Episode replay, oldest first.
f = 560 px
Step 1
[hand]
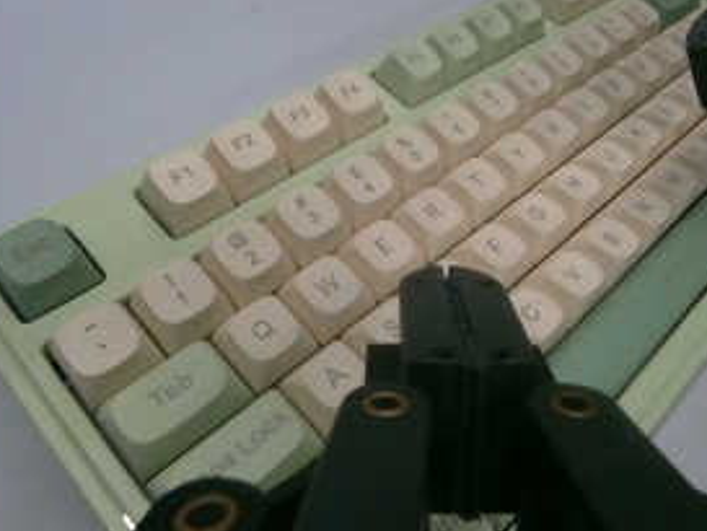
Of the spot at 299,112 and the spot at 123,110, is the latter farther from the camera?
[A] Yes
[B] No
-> A
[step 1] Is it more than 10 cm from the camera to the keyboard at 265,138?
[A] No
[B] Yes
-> B
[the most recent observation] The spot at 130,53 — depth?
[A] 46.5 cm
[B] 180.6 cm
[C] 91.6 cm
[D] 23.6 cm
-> D
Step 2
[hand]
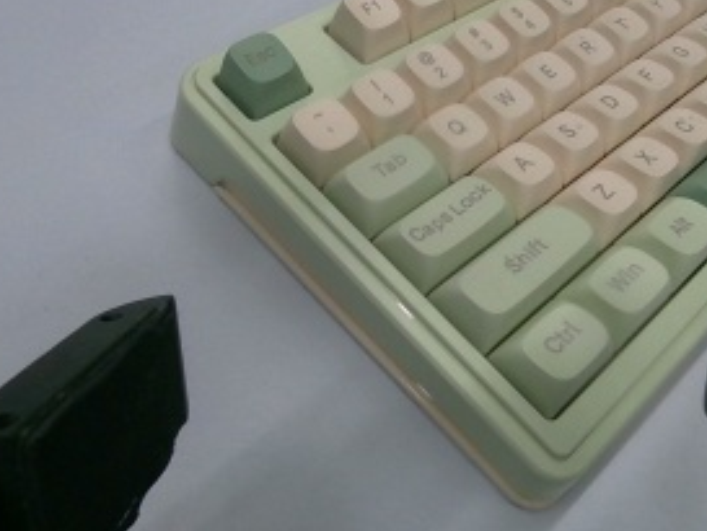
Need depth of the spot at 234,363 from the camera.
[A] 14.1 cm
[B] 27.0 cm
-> A
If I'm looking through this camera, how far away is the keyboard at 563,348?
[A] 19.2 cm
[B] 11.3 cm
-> B
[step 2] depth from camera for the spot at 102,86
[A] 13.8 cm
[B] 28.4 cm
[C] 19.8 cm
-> C
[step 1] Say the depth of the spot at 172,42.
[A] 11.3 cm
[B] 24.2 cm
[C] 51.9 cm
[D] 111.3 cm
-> B
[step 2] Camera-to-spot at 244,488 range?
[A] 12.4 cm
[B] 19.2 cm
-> A
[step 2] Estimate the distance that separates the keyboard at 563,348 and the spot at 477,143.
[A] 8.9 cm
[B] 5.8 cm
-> B
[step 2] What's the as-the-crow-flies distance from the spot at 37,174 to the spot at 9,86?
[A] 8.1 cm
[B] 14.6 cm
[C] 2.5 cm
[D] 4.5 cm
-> D
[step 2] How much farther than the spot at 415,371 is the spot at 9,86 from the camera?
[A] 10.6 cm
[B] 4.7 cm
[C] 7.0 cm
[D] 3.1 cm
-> C
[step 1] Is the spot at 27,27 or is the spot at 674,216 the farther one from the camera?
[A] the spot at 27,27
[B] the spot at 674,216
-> A
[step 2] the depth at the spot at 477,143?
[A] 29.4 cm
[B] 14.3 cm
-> B
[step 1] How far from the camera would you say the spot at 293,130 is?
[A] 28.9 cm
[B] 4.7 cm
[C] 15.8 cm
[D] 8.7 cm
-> C
